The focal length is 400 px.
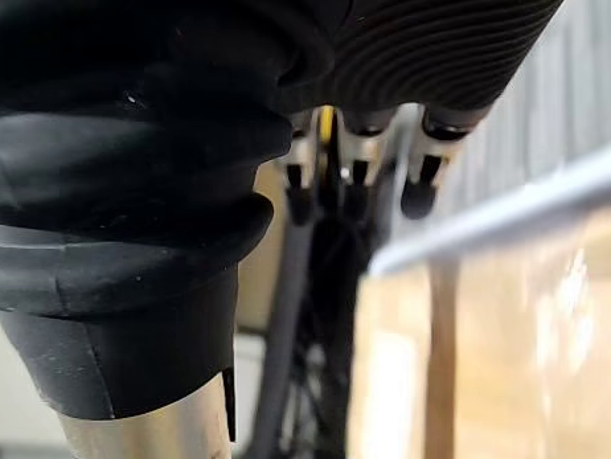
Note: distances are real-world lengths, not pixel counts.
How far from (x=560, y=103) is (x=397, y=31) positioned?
962 millimetres

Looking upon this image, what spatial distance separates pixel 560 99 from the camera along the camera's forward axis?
860 mm

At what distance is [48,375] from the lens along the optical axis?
0.229 feet

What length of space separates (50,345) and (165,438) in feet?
0.100

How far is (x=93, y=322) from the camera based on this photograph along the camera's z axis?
6.6cm

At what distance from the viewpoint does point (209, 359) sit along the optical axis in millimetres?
80

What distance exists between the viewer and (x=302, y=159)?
147 mm

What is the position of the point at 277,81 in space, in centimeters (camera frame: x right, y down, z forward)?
(-0.5, -2.4, 6.7)

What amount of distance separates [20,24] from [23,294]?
1.42 inches

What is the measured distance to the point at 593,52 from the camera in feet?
2.660

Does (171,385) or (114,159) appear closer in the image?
(114,159)

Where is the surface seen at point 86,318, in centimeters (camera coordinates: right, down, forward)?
(-3.6, 1.5, 6.4)

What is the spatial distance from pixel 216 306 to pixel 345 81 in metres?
0.054

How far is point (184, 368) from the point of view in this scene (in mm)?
76

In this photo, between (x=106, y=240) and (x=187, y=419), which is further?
(x=187, y=419)

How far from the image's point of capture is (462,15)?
0.235ft
